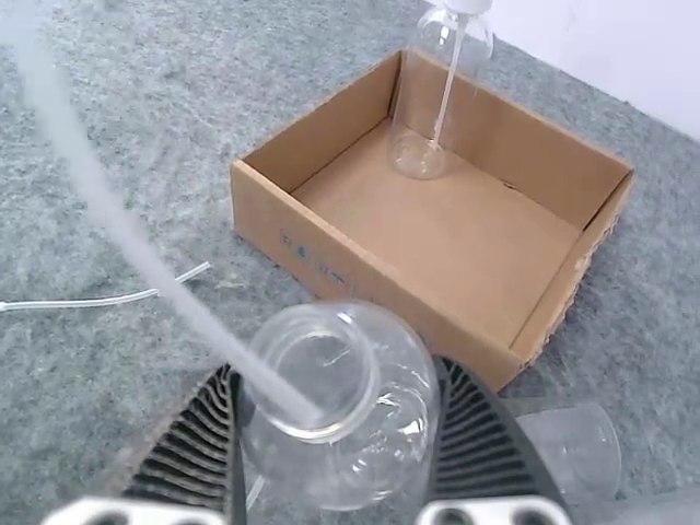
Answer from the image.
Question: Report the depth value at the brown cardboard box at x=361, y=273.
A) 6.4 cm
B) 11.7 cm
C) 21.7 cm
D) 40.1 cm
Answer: C)

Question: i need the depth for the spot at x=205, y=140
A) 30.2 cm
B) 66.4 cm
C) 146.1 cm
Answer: A)

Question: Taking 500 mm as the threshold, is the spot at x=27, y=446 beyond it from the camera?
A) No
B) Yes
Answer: A)

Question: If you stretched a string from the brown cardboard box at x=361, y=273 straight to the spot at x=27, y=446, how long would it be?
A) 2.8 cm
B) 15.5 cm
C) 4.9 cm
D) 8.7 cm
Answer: B)

